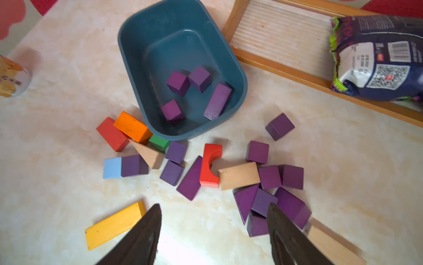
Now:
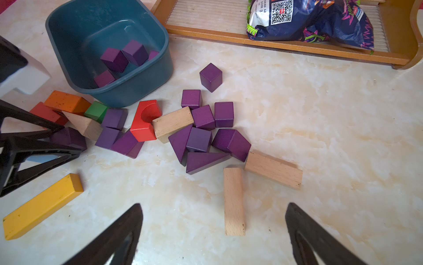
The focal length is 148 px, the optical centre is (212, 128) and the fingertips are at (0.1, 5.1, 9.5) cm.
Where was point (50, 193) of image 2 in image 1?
[122, 217]
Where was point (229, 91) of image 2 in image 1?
[295, 143]
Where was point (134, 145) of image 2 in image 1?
[197, 188]
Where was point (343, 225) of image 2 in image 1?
out of view
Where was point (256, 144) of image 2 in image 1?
[317, 213]
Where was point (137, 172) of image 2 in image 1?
[196, 212]
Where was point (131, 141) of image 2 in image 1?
[196, 185]
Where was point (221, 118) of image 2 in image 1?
[290, 185]
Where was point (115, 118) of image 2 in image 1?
[179, 154]
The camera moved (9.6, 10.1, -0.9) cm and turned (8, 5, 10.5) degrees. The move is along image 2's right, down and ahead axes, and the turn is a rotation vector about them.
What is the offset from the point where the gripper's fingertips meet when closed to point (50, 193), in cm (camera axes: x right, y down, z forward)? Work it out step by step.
In image 1: (122, 217)
Lens distortion: small
With the camera's turn undone = (122, 217) rotated by (-8, -5, -10.5) degrees = (115, 274)
Parallax in y = 274 - 193 = 81 px
Pixels from centre = 274 - 128 = 146 px
Depth = (focal length * move down - pixels from centre * move ahead) / parallax = (148 * 10.1 - 146 * (-0.9)) / 81 = (1494.8 - (-131.4)) / 81 = 1626.2 / 81 = 20.1 cm
Right of the camera ~ -22.0 cm
Down from the camera ~ 8.2 cm
From the fingertips = (right, down, depth) - fingertips = (-22.0, 8.2, 20.1) - (0.1, 5.1, 9.5) = (-22.1, 3.1, 10.6) cm
Would closing now pinch that exact spot? no
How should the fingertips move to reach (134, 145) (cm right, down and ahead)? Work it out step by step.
In image 1: (197, 188)
Lens distortion: small
With the camera's turn undone = (197, 188) rotated by (-8, -5, -10.5) degrees = (196, 218)
Parallax in y = 218 - 145 = 73 px
Pixels from centre = 218 - 128 = 90 px
Depth = (focal length * move down - pixels from centre * move ahead) / parallax = (148 * 10.1 - 90 * (-0.9)) / 73 = (1494.8 - (-81)) / 73 = 1575.8 / 73 = 21.6 cm
Right of the camera ~ -11.5 cm
Down from the camera ~ 2.3 cm
From the fingertips = (right, down, depth) - fingertips = (-11.5, 2.3, 21.6) - (0.1, 5.1, 9.5) = (-11.6, -2.8, 12.1) cm
Would closing now pinch that exact spot? no
